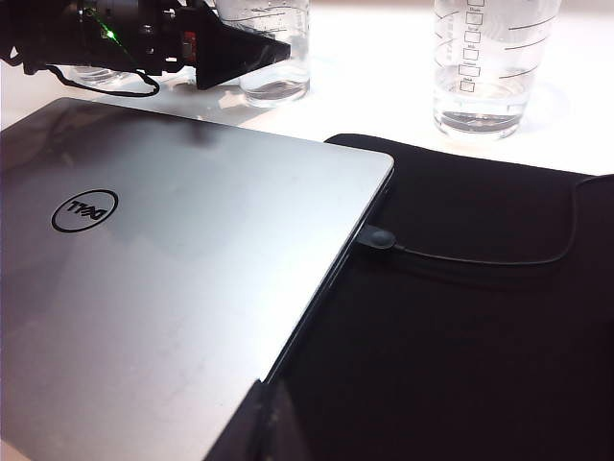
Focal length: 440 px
Find any cup. Give the pixel, then the depth in cm. If it isn't there, say "N/A".
Answer:
<276, 84>, 37.9 cm
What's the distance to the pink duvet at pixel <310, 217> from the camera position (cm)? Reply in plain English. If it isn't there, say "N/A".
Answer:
N/A
